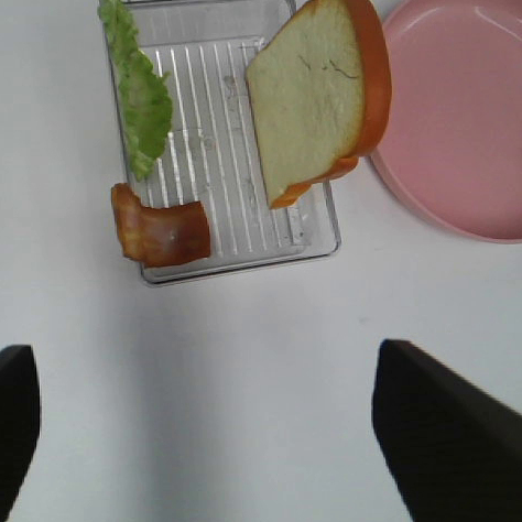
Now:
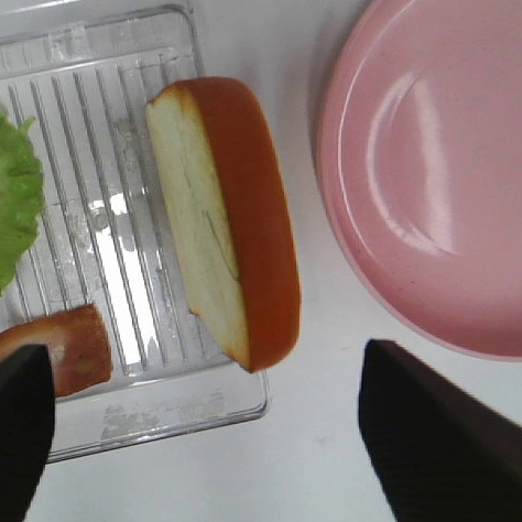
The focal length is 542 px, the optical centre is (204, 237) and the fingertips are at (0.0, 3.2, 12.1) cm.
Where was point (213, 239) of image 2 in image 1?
[334, 75]
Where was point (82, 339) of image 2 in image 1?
[191, 225]
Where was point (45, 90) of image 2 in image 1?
[179, 54]
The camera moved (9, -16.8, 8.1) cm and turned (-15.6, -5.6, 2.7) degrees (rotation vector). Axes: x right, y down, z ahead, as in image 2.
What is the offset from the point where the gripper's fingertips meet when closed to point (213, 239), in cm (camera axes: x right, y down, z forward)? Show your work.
Same point in image 1: (334, 75)
Lens distortion: small
Corrected for the turn = (334, 75) rotated by (15.6, 5.6, -2.7) degrees = (401, -122)
Parallax in y = -122 − 239 = -361 px
Pixels from centre = -122 − 237 = -359 px
Depth = (focal length × move down − pixels from centre × move ahead) ÷ parallax = (542 × (-16.8) − (-359) × 8.1) ÷ (-361) = (-9105.6 − (-2907.9)) ÷ (-361) = -6197.7 ÷ (-361) = 17.2 cm
Right of the camera = (x − centre x) × depth ÷ focal length = (213 − 204) × 17.2 ÷ 542 = 0.3 cm
Down from the camera = (y − centre y) × depth ÷ focal length = (239 − 237) × 17.2 ÷ 542 = 0.1 cm
Offset = (right, down, depth) − fingertips = (0.3, 0.1, 17.2) − (0.0, 3.2, 12.1) = (0.3, -3.1, 5.1) cm
Between the fingers? no
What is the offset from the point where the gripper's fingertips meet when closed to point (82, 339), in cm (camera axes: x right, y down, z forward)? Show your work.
Same point in image 1: (191, 225)
Lens distortion: small
Corrected for the turn = (191, 225) rotated by (15.6, 5.6, -2.7) degrees = (241, 72)
Parallax in y = 72 − 339 = -267 px
Pixels from centre = 72 − 237 = -165 px
Depth = (focal length × move down − pixels from centre × move ahead) ÷ parallax = (542 × (-16.8) − (-165) × 8.1) ÷ (-267) = (-9105.6 − (-1336.5)) ÷ (-267) = -7769.1 ÷ (-267) = 29.1 cm
Right of the camera = (x − centre x) × depth ÷ focal length = (82 − 204) × 29.1 ÷ 542 = -6.6 cm
Down from the camera = (y − centre y) × depth ÷ focal length = (339 − 237) × 29.1 ÷ 542 = 5.5 cm
Offset = (right, down, depth) − fingertips = (-6.6, 5.5, 29.1) − (0.0, 3.2, 12.1) = (-6.6, 2.3, 17.0) cm
Between the fingers? no
